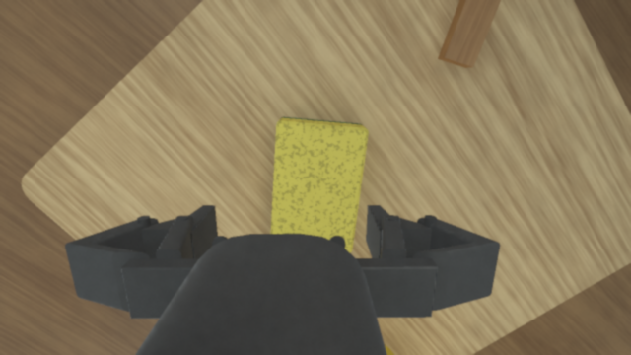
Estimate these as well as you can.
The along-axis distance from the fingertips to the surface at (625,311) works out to 5 inches.
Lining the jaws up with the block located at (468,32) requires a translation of 5 inches right and 4 inches up.
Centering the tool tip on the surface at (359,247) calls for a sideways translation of 2 inches right.
